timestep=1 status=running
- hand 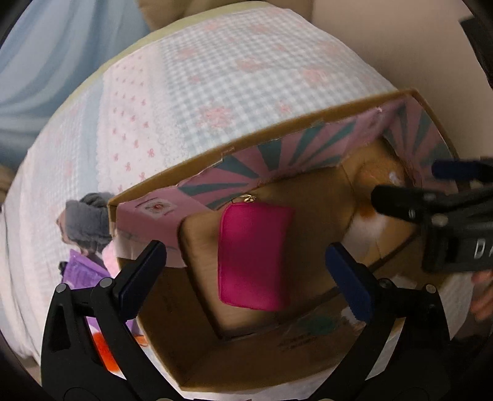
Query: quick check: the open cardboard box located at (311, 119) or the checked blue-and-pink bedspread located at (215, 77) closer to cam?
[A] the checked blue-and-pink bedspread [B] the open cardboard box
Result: [B]
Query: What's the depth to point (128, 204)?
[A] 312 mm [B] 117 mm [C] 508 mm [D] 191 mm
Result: [B]
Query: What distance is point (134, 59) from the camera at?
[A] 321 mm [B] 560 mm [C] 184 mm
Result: [A]
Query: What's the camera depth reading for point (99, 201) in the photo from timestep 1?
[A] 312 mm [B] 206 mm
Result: [B]
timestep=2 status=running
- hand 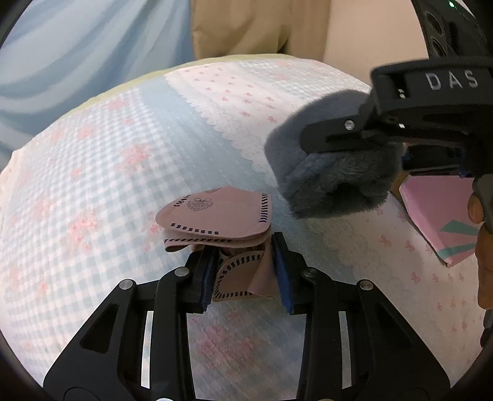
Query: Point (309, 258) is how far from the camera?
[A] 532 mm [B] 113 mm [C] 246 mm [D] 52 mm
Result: [B]
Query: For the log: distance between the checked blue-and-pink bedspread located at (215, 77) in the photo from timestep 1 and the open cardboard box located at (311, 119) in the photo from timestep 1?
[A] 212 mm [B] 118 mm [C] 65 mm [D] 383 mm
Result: [A]
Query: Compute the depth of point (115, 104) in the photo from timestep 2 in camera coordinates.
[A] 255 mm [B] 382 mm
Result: [A]
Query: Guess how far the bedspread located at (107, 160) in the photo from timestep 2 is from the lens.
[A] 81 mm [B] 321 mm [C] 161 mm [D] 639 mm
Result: [C]
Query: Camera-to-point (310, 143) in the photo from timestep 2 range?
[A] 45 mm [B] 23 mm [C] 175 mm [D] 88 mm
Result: [D]
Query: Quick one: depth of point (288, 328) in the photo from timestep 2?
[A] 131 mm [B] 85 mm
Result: [B]
